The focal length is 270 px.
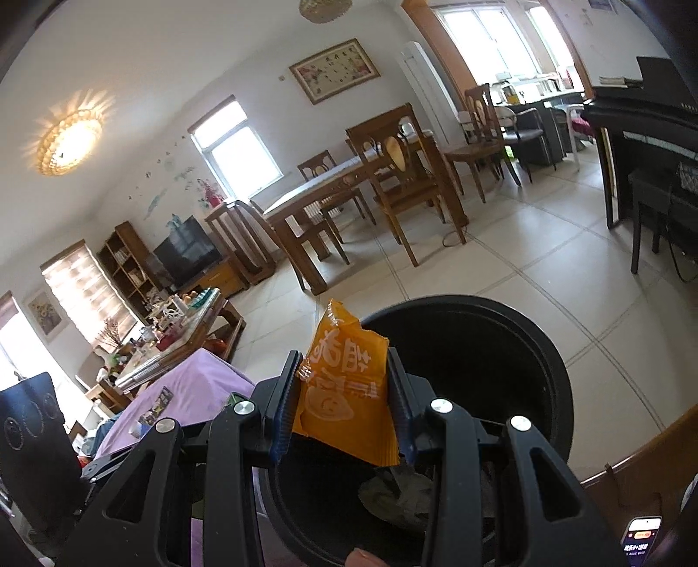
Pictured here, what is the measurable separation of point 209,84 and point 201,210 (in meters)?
1.878

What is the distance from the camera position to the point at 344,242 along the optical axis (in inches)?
117.72

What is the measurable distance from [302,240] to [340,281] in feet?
1.509

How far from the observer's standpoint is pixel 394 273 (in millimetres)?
1907

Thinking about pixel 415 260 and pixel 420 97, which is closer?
pixel 415 260

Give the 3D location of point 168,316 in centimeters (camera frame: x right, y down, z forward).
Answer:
(-166.9, 23.1, 218.9)

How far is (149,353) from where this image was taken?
1.997 meters

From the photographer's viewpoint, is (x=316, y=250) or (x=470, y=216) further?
(x=316, y=250)

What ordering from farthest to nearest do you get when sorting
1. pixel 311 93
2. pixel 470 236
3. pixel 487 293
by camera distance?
pixel 311 93, pixel 470 236, pixel 487 293

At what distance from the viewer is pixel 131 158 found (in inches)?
113.03

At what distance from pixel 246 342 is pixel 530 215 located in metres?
2.516

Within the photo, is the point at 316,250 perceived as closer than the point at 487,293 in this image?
No

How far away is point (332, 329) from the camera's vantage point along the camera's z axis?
0.106 meters

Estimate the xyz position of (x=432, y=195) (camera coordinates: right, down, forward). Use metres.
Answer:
(0.593, -0.644, 1.644)

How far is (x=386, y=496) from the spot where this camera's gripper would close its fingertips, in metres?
0.281

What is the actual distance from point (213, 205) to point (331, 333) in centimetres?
357.6

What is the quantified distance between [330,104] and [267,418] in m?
3.662

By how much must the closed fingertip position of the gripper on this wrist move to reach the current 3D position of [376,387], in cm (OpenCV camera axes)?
(1.2, 0.2, -2.6)

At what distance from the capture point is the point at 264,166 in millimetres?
3227

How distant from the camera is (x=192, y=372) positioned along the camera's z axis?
1.512 feet

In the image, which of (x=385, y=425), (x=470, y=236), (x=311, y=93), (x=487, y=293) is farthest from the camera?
(x=311, y=93)

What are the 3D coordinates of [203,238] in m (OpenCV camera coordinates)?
(-1.910, -0.740, 3.312)

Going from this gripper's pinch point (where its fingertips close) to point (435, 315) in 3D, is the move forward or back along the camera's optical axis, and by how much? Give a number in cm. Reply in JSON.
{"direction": "forward", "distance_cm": 14.7}

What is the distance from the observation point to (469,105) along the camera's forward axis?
6.474 ft

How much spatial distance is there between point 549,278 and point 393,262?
1191 millimetres

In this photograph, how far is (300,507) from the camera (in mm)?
195

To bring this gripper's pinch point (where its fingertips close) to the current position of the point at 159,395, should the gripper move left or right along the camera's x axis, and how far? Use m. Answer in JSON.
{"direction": "left", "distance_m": 0.398}
